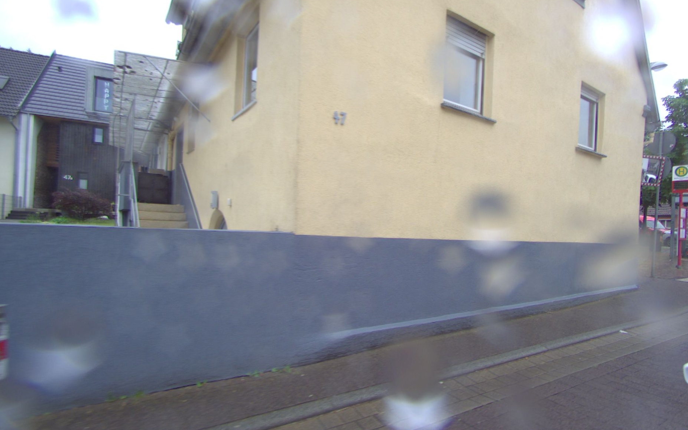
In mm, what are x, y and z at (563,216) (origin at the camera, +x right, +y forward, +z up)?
(3924, 6515, -27)

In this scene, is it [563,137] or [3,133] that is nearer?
[563,137]

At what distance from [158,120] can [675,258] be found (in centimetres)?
1902

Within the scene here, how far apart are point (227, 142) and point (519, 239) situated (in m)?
4.78

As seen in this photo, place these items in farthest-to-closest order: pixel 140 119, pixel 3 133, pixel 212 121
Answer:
pixel 3 133 > pixel 140 119 > pixel 212 121

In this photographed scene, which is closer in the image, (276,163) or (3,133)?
(276,163)

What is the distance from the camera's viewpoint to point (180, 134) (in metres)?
9.20

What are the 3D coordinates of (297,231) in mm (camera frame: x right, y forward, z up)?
(-469, 3624, -161)

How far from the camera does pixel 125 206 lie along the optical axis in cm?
844

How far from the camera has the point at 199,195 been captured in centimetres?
744

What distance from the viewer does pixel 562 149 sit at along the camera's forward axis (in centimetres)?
643

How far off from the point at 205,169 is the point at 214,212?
93 centimetres

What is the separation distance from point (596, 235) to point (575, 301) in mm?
1560

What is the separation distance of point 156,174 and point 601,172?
35.6 ft

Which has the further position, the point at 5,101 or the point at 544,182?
the point at 5,101

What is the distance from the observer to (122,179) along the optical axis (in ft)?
27.5

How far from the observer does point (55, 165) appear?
2436cm

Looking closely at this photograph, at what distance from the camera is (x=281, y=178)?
3.80 meters

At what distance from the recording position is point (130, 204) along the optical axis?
8.24 meters

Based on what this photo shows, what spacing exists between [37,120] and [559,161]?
2767 cm

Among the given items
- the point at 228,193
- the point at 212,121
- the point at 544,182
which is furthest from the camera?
the point at 212,121

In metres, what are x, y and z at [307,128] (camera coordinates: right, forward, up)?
(-0.37, 3.68, 0.83)

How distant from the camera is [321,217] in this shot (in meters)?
3.77
